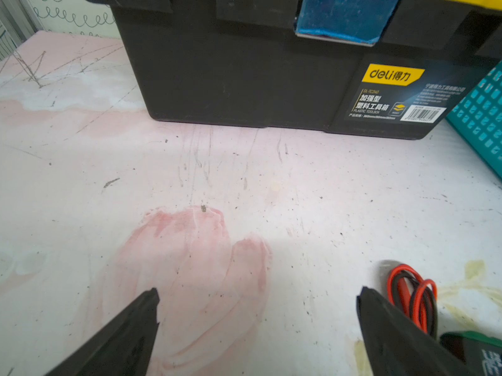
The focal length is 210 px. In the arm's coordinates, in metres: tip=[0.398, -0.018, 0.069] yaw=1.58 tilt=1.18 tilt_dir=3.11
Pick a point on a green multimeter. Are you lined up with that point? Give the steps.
Green multimeter: pixel (492, 357)
Spot straight below the gripper: (252, 324)
Gap right in the picture ~ 0.136 m
Gap up in the picture ~ -0.017 m
Picture right, in the arm's axes = (cos(yaw), sin(yaw)) = (cos(1.58), sin(1.58)) = (-0.009, 1.000)
Picture up, in the arm's axes = (-sin(yaw), cos(yaw)) = (-1.000, -0.009)
Move = gap right * picture right + gap up * picture up = 0.136 * (-0.009, 1.000) + (-0.017) * (-1.000, -0.009) = (0.016, 0.136) m
Goal = tip + move = (0.398, -0.018) + (0.016, 0.136) = (0.414, 0.118) m
Length of the move = sqrt(0.016**2 + 0.136**2) = 0.137 m
Lined up (within 0.02 m)? 0.137 >= 0.02, so no
